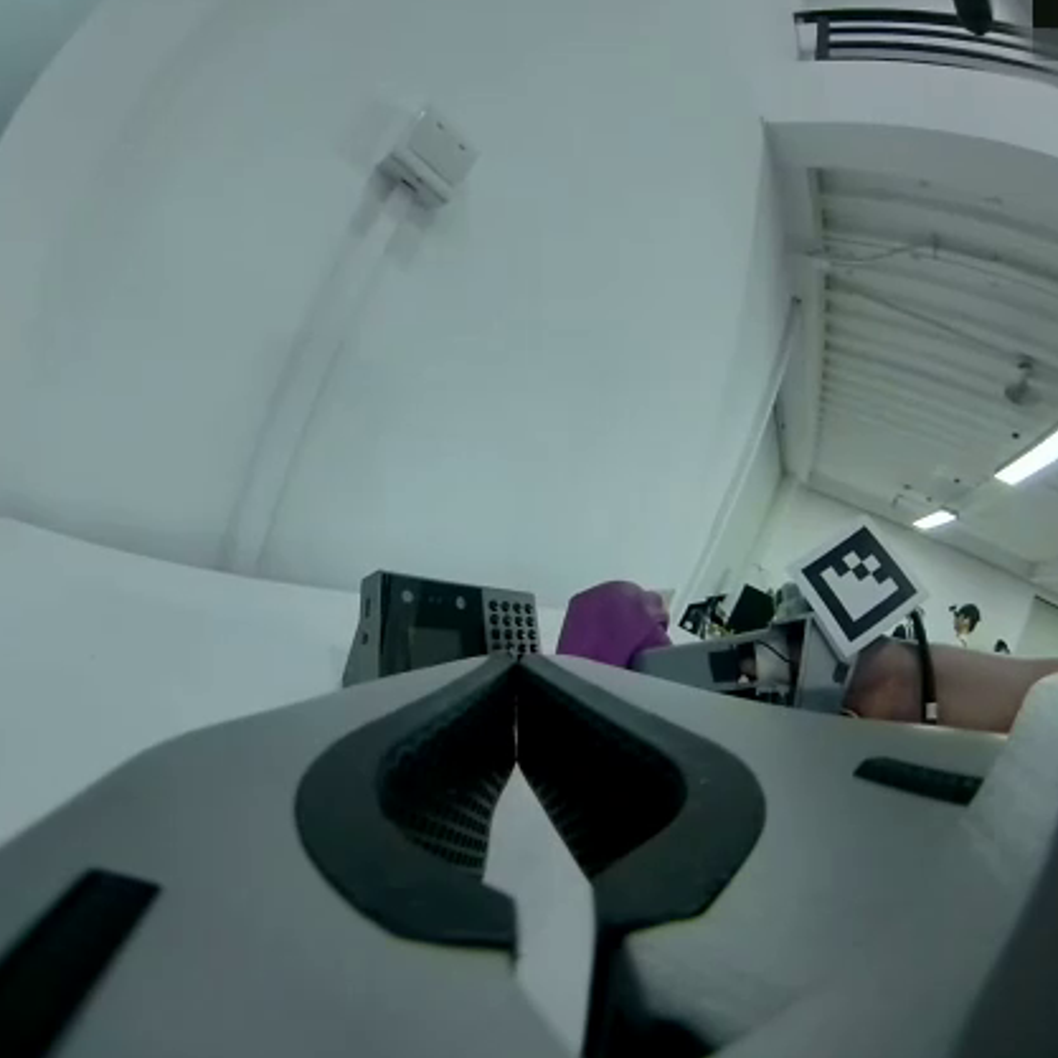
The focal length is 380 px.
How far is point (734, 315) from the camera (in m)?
1.160
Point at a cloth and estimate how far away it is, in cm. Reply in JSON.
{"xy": [607, 620], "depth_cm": 27.2}
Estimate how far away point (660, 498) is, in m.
1.187
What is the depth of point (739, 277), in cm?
109.2
